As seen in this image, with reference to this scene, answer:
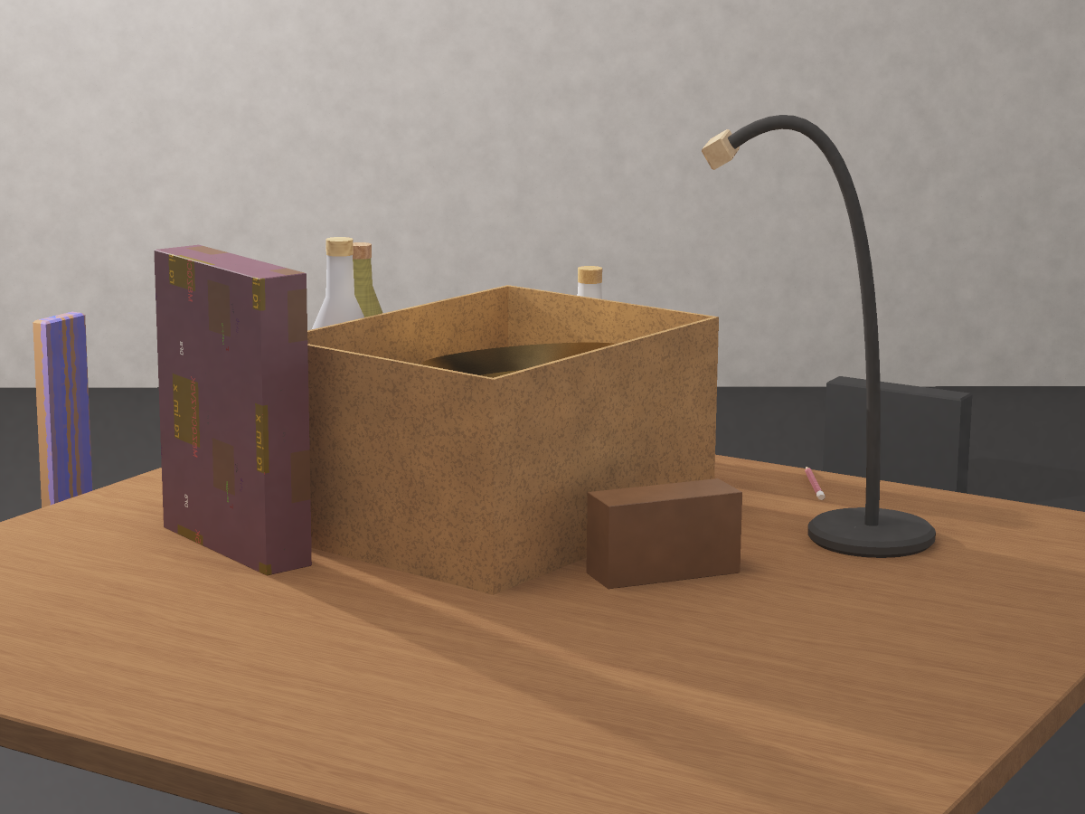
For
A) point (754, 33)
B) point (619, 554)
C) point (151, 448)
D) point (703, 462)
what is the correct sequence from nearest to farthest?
point (619, 554) → point (703, 462) → point (151, 448) → point (754, 33)

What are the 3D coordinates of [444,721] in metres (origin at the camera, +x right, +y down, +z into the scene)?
(-0.083, 0.266, 1.847)

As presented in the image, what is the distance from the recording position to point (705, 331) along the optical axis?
2410mm

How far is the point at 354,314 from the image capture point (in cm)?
242.9

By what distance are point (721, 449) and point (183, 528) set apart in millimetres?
2972

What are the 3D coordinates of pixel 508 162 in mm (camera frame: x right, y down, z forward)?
(-88, -636, 5675)

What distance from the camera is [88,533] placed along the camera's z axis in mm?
2362

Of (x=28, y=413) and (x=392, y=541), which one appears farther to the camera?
(x=28, y=413)

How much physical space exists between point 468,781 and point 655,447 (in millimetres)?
711

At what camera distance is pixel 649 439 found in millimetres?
2353

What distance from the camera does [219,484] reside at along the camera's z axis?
2.273 meters

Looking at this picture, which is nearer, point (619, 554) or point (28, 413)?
point (619, 554)

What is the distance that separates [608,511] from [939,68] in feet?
12.305

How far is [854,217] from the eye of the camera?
2274 mm

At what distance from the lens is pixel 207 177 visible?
18.551ft

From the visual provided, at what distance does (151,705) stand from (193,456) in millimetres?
480

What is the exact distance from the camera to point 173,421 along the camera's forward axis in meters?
2.332
